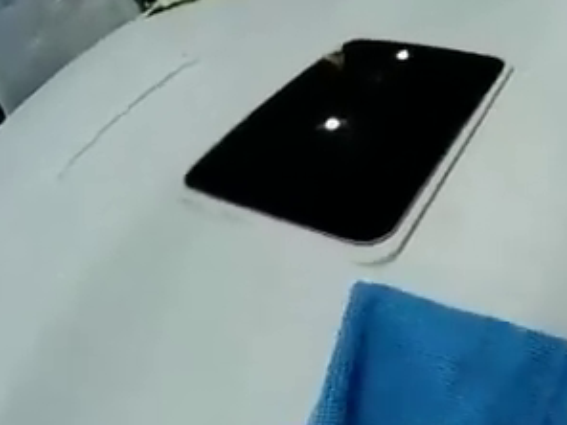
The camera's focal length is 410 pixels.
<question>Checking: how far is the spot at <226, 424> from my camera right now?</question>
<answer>16.1 centimeters.</answer>
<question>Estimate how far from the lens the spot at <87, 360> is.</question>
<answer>21.3 centimeters.</answer>
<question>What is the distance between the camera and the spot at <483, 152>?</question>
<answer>22.7 centimeters.</answer>
